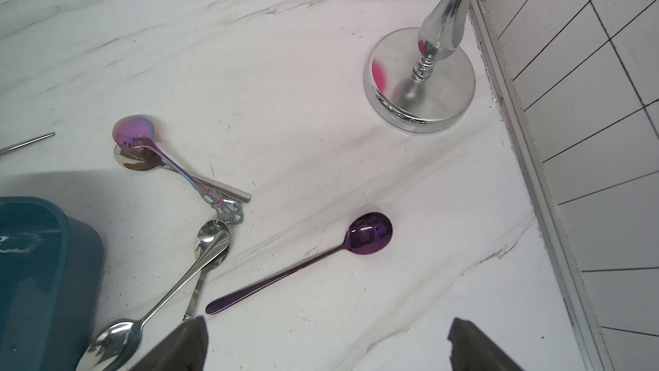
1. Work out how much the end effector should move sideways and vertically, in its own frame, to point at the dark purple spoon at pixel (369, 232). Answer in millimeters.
43 millimeters to the right / 89 millimeters down
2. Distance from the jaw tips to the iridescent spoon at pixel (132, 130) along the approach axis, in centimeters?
about 25.5 centimeters
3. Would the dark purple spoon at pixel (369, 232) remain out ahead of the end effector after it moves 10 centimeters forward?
yes
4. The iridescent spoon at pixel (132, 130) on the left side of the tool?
yes
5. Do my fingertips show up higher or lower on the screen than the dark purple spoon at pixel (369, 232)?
lower
